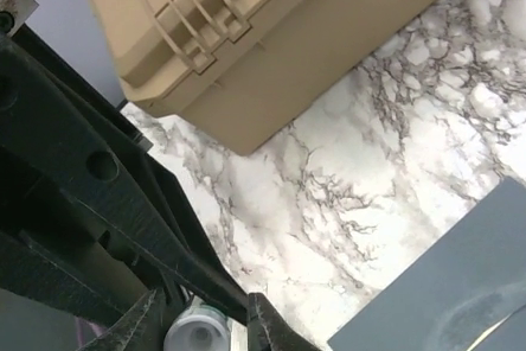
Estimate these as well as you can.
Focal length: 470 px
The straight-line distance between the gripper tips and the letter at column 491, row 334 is 32.6 centimetres.
